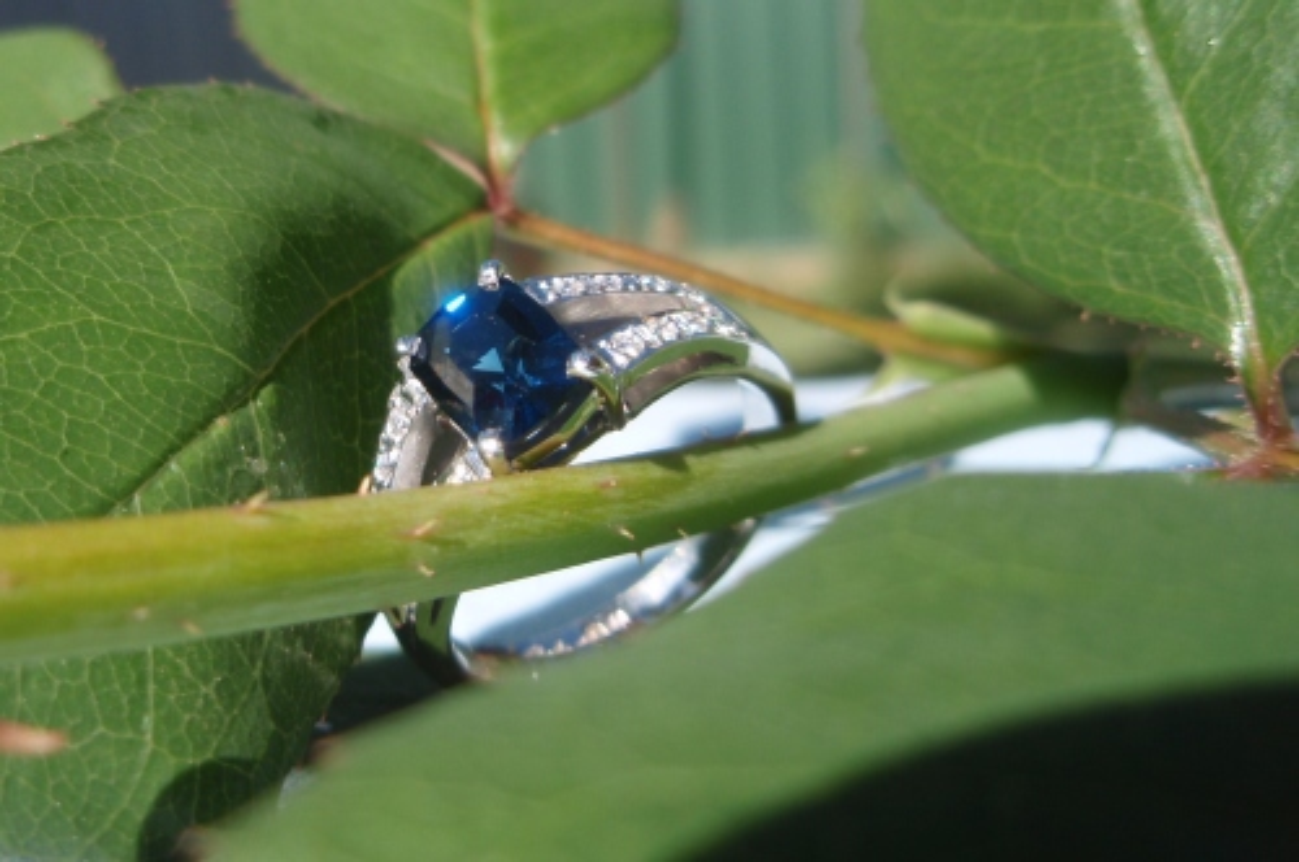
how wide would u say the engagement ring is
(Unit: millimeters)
21 mm
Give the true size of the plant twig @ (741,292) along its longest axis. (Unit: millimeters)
29 mm
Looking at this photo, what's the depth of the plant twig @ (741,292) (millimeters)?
116 mm
